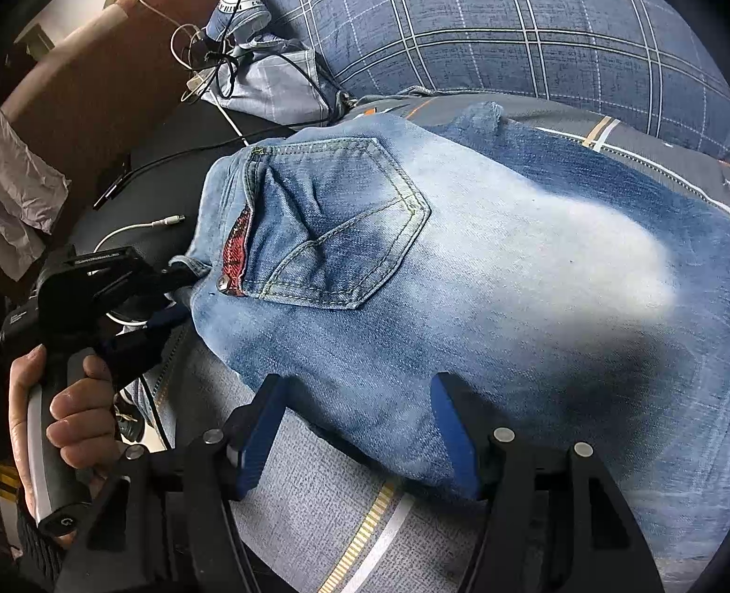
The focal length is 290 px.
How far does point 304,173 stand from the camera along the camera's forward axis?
0.161 metres

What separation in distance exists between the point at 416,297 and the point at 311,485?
0.346 feet

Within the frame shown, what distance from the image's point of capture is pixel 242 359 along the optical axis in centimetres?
14.0

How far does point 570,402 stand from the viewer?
8.7 centimetres

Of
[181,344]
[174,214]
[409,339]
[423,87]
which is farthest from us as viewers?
[423,87]

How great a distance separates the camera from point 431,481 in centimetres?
9.6

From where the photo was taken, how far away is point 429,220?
5.17 inches

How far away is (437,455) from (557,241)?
4.07 inches

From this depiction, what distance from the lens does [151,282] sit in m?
0.155

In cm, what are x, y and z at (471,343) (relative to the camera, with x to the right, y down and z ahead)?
(4.3, 1.9, 11.0)

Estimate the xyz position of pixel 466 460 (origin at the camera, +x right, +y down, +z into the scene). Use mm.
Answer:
(29, 47, 70)

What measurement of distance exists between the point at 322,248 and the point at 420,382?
0.265ft

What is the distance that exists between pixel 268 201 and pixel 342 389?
11.5 centimetres

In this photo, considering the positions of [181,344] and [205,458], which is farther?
[181,344]

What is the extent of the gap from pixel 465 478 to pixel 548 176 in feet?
0.468

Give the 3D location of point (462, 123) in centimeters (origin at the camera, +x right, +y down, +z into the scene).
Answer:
(6.2, -10.9, 15.2)

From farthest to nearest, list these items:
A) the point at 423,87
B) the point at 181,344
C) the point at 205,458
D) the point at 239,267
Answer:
the point at 423,87, the point at 181,344, the point at 239,267, the point at 205,458

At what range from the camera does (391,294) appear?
0.128 m

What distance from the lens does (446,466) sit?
0.095 m

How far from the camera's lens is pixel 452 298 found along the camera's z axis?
0.386 feet

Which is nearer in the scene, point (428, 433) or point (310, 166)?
point (428, 433)

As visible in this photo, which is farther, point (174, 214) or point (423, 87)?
point (423, 87)

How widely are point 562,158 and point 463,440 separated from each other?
148mm
